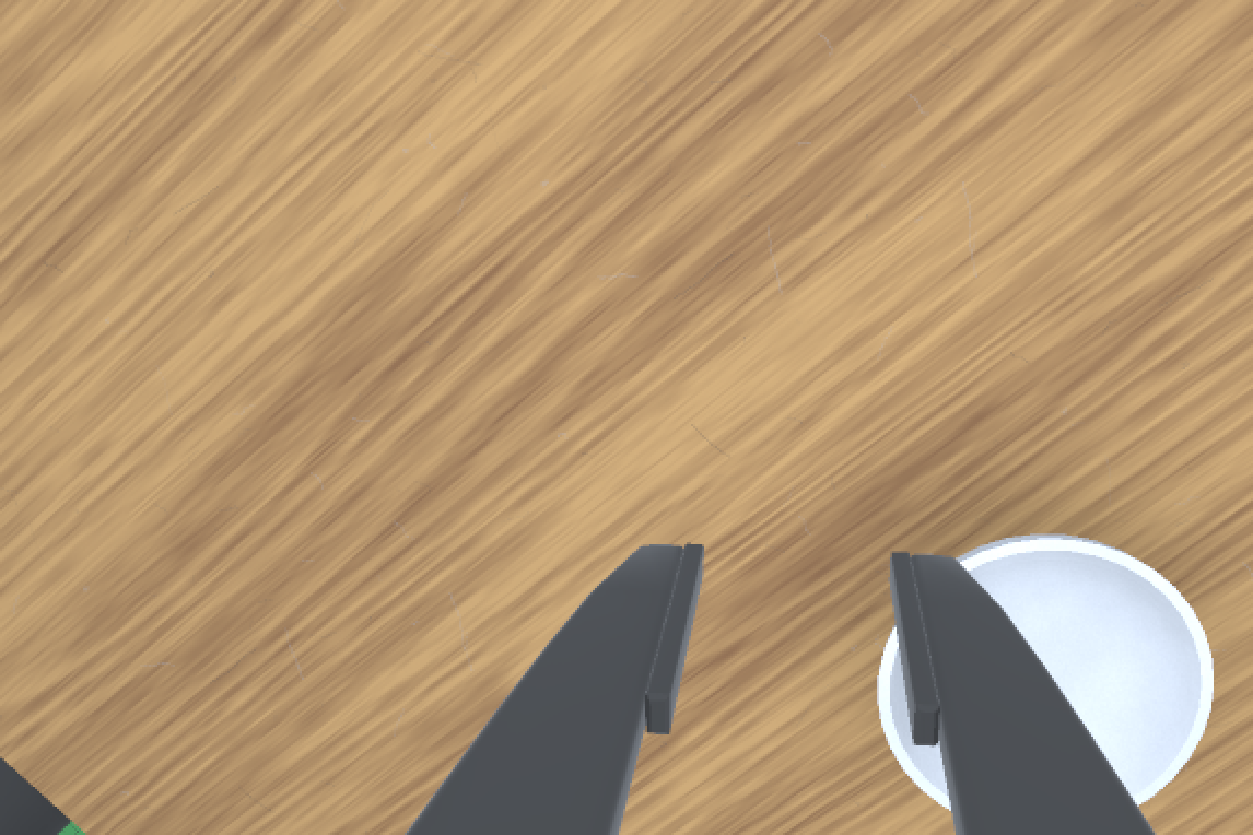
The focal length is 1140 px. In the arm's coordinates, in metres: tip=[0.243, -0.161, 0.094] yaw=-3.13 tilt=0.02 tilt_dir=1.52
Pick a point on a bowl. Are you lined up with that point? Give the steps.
Bowl: at (1094, 654)
Spot straight below the gripper: (805, 298)
Error right in the picture ≈ 0.081 m
Error up in the picture ≈ -0.095 m
Picture right, in the arm's axes = (cos(yaw), sin(yaw)) = (cos(-3.13), sin(-3.13)) = (-1.000, -0.012)
Picture up, in the arm's axes = (-sin(yaw), cos(yaw)) = (0.012, -1.000)
Move = error right × picture right + error up × picture up = 0.081 × (-1.000, -0.012) + (-0.095) × (0.012, -1.000) = (-0.082, 0.094) m
New position = tip + move = (0.243, -0.161) + (-0.082, 0.094) = (0.161, -0.067) m
Distance to move = √((-0.082)² + 0.094²) = 0.125 m
Lined up (within 0.02 m)? 0.125 ≥ 0.02, so no
